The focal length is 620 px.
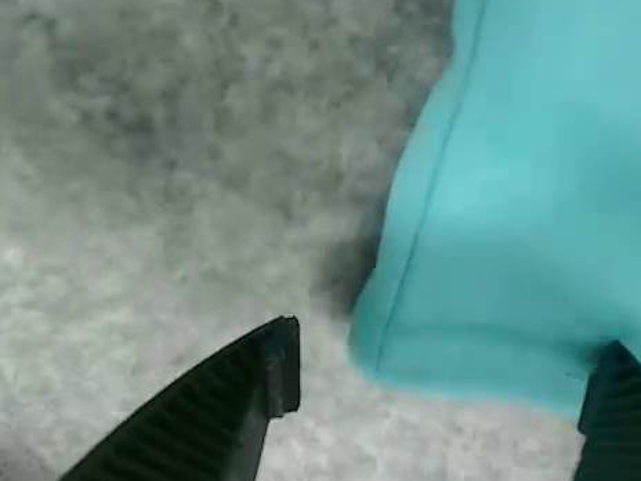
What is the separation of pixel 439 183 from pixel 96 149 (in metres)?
0.062

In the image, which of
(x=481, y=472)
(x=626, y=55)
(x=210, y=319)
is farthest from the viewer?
(x=481, y=472)

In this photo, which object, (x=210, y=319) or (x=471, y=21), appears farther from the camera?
(x=210, y=319)

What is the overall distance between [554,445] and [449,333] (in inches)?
1.95

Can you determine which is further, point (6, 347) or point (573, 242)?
point (6, 347)

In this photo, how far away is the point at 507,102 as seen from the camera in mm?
97

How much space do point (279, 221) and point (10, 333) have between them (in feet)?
0.261

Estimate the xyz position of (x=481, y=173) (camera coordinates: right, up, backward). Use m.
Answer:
(0.027, 0.011, -0.105)

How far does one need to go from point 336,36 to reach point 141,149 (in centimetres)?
4.2

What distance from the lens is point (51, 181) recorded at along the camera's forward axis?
121mm

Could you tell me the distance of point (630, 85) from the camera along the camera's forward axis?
92 mm

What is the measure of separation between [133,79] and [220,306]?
0.174 ft

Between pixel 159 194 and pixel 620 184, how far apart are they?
82 mm

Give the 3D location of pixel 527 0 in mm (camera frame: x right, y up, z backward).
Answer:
(29, 34, -87)

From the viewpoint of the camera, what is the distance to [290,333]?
12.2 cm

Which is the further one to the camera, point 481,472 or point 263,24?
point 481,472

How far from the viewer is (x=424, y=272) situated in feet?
0.391

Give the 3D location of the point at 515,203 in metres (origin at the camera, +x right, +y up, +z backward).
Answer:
(0.034, 0.006, -0.107)

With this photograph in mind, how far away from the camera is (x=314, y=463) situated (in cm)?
17.2

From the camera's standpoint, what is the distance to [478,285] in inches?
4.71

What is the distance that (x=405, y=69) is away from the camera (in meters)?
0.096

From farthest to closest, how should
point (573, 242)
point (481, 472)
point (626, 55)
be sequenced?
1. point (481, 472)
2. point (573, 242)
3. point (626, 55)

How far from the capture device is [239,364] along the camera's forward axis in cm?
11.4
